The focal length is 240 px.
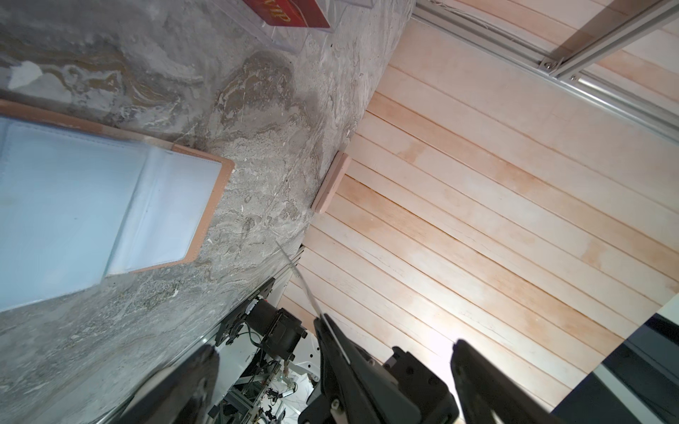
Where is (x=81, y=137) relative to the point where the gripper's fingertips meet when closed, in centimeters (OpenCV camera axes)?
(-12.0, -8.8, 2.0)

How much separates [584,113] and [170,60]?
866 millimetres

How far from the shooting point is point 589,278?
667mm

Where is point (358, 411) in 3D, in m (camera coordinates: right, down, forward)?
(0.015, 0.102, 0.135)

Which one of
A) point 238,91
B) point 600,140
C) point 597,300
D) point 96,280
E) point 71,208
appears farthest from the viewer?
point 597,300

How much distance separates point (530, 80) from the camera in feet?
1.981

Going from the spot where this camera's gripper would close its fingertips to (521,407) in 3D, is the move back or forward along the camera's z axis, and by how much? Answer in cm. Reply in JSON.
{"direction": "back", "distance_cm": 3.4}

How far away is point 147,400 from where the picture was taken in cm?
6.6

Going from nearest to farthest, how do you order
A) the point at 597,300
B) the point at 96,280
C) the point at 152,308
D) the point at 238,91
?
the point at 96,280 < the point at 238,91 < the point at 152,308 < the point at 597,300

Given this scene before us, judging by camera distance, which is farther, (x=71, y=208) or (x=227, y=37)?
(x=227, y=37)

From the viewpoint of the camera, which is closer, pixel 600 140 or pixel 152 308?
pixel 152 308

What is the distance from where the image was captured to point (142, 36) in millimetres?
126

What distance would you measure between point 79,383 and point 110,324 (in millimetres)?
57

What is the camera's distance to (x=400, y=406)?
140 millimetres

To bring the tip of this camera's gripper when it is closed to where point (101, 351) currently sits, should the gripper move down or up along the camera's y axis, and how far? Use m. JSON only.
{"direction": "down", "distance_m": 0.060}

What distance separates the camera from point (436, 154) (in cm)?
69.8

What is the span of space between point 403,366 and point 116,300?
0.245 metres

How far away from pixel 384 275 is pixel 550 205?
49.9cm

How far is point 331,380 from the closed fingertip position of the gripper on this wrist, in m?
0.088

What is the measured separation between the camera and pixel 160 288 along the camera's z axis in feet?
0.801

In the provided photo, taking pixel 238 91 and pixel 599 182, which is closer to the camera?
pixel 238 91

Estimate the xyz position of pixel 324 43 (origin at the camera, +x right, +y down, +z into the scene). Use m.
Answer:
(-0.010, -0.200, 0.289)

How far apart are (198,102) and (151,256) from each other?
12.0 cm

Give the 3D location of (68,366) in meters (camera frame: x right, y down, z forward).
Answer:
(-0.211, 0.110, 0.188)

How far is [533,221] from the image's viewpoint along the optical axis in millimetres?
673

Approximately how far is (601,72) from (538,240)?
1.286 feet

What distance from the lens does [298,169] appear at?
1.383 ft
